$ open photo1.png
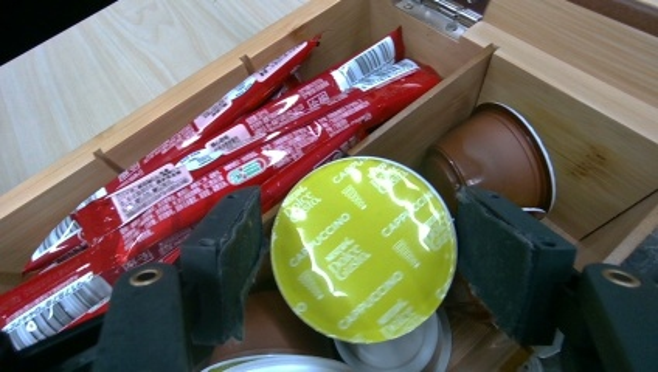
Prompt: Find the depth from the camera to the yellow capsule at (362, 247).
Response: Close to 8.3 cm.

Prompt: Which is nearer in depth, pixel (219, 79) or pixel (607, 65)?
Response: Pixel (607, 65) is nearer.

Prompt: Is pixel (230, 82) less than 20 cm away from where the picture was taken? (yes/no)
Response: Yes

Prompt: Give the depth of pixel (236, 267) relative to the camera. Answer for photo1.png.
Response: The depth is 7.2 cm.

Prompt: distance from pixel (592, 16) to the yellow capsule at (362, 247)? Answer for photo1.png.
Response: It comes to 10.5 cm.

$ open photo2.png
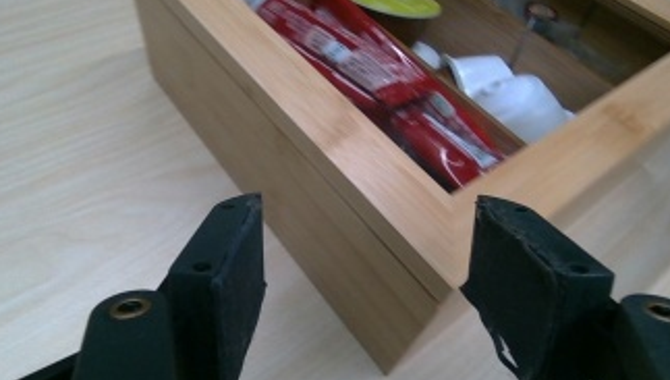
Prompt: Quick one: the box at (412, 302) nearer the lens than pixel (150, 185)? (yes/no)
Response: Yes

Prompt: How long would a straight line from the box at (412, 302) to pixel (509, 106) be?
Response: 9.9 cm

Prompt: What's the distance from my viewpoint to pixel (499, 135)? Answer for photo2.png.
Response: Pixel (499, 135) sits about 18.7 cm away.

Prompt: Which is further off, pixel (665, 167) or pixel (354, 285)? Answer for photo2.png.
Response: I'd go with pixel (665, 167).

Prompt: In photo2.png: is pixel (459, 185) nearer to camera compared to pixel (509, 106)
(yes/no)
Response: Yes

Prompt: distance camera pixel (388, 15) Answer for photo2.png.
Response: Pixel (388, 15) sits about 21.9 cm away.

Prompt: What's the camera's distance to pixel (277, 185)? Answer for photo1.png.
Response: Pixel (277, 185) sits about 10.5 cm away.

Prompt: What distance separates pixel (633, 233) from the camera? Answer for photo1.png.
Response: It's roughly 8.6 cm from the lens.

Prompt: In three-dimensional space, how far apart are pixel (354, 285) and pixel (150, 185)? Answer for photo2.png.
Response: It's about 12.8 cm.

